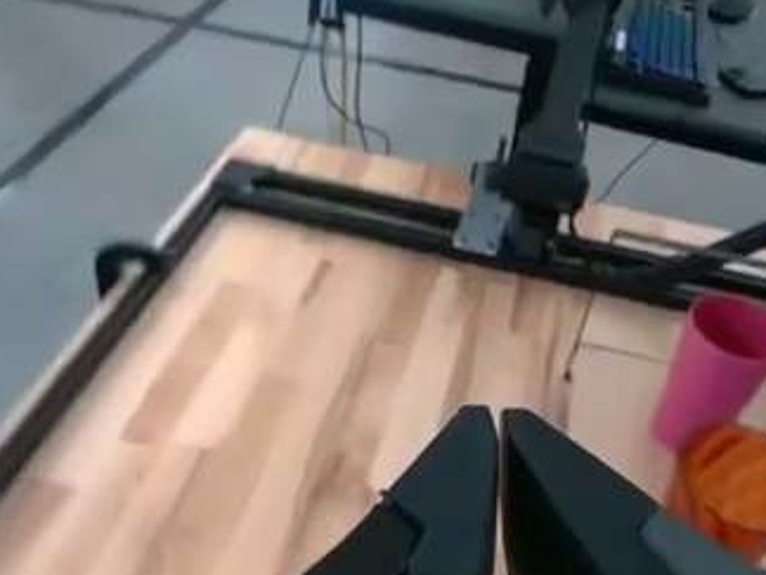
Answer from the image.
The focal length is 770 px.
Operator: If you spun the picture half a turn, which of the orange cup at (x=738, y=490) or the red cup at (x=696, y=396) would sit higher in the frame?
Robot: The orange cup
Operator: A horizontal line sweeps down the photo from the top edge. Which of the orange cup at (x=738, y=490) or the red cup at (x=696, y=396) does it touch first?
Robot: The red cup
